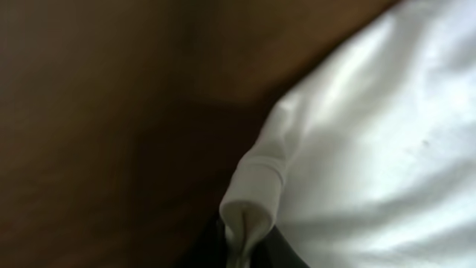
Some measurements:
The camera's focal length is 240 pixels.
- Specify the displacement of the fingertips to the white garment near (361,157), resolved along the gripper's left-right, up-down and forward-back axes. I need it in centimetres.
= 5.5 right, 1.6 up and 2.2 forward
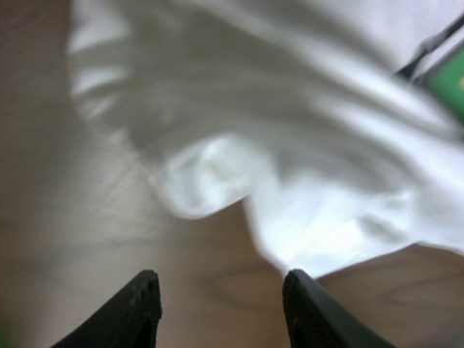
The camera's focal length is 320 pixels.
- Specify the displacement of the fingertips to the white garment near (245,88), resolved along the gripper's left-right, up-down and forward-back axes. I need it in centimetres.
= 1.1 right, 4.3 up and 8.4 forward
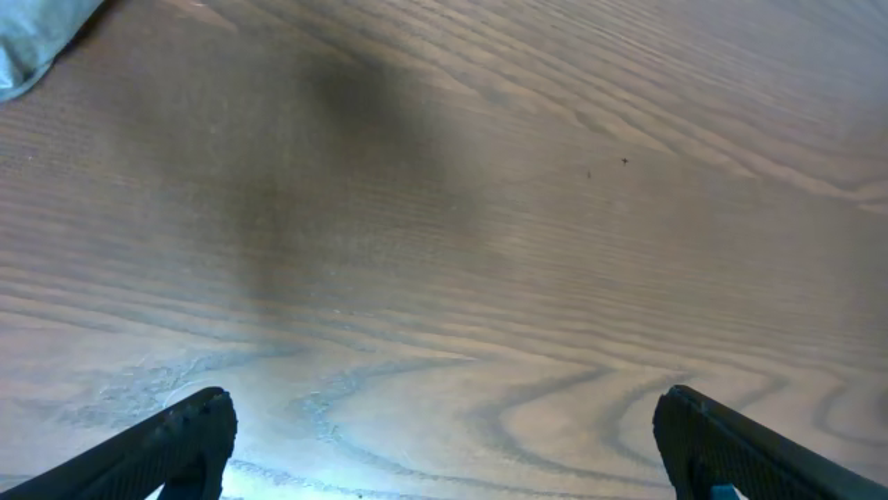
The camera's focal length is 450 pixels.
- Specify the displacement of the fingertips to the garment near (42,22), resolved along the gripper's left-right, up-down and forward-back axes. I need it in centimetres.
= 18.5 left, 7.6 up and 15.8 forward
